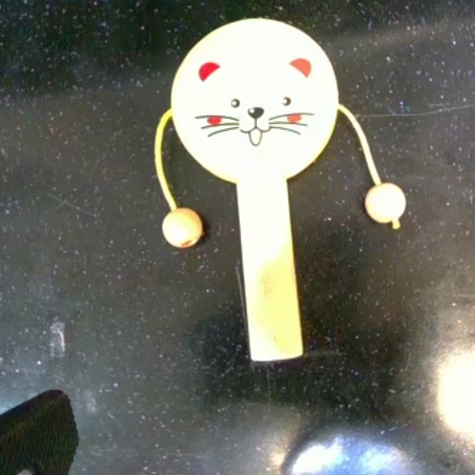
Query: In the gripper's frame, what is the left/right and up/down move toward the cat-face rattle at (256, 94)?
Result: Shift 0.5 inches to the left and 2.1 inches up.
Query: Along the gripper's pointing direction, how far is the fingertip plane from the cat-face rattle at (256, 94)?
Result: I'd say 2.5 inches.
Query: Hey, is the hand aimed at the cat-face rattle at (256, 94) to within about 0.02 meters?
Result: No
